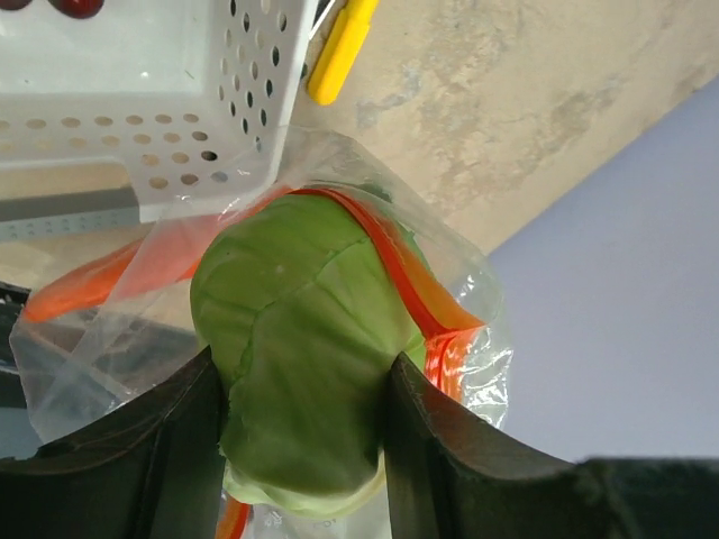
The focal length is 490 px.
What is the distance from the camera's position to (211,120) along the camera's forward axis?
0.26m

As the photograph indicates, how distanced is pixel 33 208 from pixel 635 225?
0.68m

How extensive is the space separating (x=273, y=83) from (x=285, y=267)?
0.12 m

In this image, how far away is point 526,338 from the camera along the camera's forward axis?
67.2cm

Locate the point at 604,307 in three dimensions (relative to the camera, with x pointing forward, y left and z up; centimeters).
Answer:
(64.0, -31.6, -4.9)

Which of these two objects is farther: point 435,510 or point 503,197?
point 503,197

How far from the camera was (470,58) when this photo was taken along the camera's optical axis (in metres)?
0.36

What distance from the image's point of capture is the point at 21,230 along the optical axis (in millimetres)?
187

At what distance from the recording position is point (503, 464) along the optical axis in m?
0.06

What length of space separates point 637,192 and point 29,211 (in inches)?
27.39

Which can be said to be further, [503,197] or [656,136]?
[656,136]

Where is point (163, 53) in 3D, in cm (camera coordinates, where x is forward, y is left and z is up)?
(24.5, 10.2, 11.2)

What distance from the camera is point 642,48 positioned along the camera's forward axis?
472 millimetres

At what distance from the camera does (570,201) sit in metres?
0.70

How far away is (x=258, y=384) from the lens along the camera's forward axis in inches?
4.52

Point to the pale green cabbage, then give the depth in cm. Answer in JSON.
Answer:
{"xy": [300, 303], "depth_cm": 11.6}

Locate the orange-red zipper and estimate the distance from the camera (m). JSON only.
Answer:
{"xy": [407, 281], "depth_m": 0.131}

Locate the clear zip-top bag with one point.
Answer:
(110,337)

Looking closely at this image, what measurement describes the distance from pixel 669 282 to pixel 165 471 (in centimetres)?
68.0

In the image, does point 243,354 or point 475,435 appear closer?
point 475,435
